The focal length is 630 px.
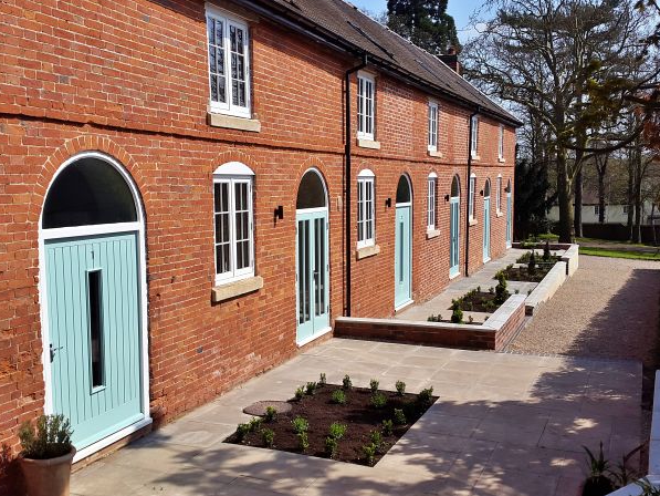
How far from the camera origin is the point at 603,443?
6.80 meters

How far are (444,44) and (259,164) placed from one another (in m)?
47.1

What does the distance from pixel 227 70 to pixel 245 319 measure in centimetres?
344

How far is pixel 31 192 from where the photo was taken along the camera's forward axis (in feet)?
17.9

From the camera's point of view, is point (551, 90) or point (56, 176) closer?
point (56, 176)

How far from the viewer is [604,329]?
14046 millimetres

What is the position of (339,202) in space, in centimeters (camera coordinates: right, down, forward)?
(19, -88, 1205)

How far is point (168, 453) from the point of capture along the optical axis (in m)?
6.53

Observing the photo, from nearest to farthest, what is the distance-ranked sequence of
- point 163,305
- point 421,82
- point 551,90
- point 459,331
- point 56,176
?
1. point 56,176
2. point 163,305
3. point 459,331
4. point 421,82
5. point 551,90

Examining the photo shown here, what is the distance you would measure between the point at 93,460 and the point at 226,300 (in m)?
2.78

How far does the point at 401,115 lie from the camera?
1518cm

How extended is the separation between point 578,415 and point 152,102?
6.25 metres

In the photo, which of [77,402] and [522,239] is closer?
[77,402]

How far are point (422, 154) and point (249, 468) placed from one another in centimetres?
1195

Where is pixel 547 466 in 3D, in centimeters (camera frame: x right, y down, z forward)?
(215, 216, 621)

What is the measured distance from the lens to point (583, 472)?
6.07 metres

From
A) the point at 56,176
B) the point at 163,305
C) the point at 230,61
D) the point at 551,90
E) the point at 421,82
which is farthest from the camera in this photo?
the point at 551,90

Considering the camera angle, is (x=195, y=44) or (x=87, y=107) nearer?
(x=87, y=107)

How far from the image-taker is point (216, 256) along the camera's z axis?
837cm

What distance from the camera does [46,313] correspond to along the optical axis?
5.64 metres

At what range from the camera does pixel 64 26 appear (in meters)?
5.82

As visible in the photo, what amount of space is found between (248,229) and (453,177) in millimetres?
12185

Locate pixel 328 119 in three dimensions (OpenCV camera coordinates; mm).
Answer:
(-20, -2362, 11547)
